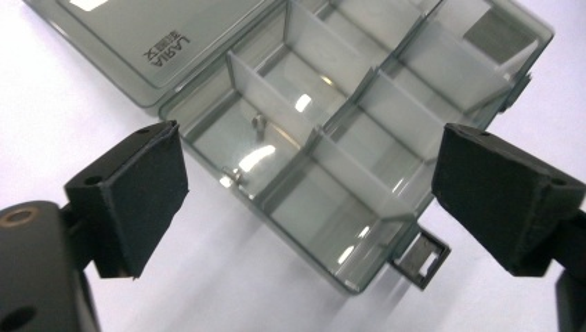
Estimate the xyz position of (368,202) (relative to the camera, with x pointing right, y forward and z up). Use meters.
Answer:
(0.045, 0.179, -0.022)

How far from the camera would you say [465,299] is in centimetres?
17.9

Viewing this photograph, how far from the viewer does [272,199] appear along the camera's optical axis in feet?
0.59

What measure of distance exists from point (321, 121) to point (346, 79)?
0.099 ft

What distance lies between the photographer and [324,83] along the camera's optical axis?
0.20 m

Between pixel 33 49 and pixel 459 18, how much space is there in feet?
0.92

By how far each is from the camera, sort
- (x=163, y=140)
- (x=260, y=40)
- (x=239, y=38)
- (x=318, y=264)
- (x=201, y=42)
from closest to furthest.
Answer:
1. (x=163, y=140)
2. (x=318, y=264)
3. (x=239, y=38)
4. (x=201, y=42)
5. (x=260, y=40)

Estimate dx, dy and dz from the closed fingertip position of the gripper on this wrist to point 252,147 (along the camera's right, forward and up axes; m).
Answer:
(-0.030, 0.079, 0.007)

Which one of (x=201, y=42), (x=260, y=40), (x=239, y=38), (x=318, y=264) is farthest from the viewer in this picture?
(x=260, y=40)

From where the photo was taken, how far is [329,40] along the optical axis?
0.17 m

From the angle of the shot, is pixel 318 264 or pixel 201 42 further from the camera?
pixel 201 42

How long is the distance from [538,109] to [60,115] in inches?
12.63

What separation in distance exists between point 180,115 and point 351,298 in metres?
0.15

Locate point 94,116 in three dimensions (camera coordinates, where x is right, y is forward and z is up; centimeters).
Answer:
(-12.1, 18.2, 3.0)

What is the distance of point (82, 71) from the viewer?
188 millimetres

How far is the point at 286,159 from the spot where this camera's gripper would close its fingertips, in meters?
0.08

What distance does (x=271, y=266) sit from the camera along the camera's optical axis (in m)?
0.17

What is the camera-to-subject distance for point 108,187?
0.06 m

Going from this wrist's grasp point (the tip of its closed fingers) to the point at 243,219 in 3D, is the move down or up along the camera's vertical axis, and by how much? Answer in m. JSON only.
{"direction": "down", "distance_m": 0.036}

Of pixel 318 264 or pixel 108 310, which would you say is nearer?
pixel 318 264

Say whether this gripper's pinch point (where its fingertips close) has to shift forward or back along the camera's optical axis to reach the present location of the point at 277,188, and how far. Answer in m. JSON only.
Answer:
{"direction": "forward", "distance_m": 0.075}

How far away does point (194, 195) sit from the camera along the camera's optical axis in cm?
17.7

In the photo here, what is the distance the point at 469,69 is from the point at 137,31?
7.96 inches

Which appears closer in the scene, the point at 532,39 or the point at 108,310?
the point at 108,310

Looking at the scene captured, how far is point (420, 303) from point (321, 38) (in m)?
0.17

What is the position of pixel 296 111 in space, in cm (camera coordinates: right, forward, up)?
(0.2, 15.3, 2.8)

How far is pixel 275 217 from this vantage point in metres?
0.18
